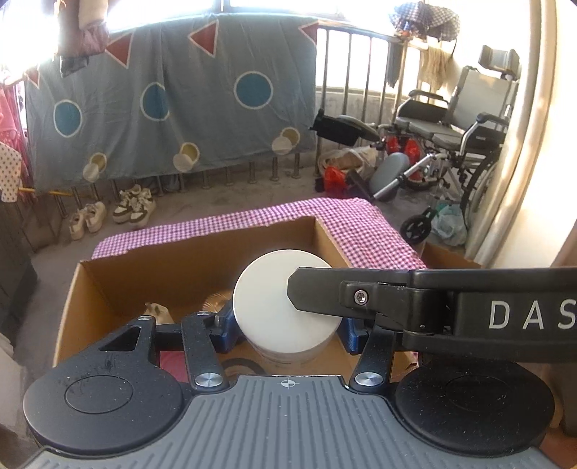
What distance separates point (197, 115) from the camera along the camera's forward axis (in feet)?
4.059

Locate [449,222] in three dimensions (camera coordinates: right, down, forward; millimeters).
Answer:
(749, -78, 1110)

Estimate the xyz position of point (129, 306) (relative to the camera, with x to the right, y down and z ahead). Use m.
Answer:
(-0.212, 0.090, 0.306)

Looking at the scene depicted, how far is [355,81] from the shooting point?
1389mm

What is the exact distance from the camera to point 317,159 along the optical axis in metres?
1.641

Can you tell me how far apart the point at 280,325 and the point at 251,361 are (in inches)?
7.56

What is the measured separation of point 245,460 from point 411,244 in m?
1.256

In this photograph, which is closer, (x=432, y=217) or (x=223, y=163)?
(x=432, y=217)

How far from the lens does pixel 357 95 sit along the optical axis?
1453mm

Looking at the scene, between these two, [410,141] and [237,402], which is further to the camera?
[410,141]

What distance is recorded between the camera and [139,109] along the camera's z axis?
110.3 cm

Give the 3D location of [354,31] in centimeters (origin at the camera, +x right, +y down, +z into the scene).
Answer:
(37.3, -118.4, 118.6)

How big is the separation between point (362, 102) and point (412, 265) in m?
1.424

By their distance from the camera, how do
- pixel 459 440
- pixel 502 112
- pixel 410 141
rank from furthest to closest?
pixel 410 141
pixel 502 112
pixel 459 440

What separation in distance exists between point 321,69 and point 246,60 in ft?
1.413

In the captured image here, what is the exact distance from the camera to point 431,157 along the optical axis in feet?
2.973

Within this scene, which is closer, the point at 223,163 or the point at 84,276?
the point at 84,276

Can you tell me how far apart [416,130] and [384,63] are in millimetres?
639

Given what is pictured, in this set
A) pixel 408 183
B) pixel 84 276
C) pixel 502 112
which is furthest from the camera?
pixel 408 183

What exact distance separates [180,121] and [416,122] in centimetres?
120.7

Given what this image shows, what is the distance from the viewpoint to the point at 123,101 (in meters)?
1.050

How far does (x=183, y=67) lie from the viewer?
3.481 feet

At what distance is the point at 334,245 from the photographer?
11.47 inches
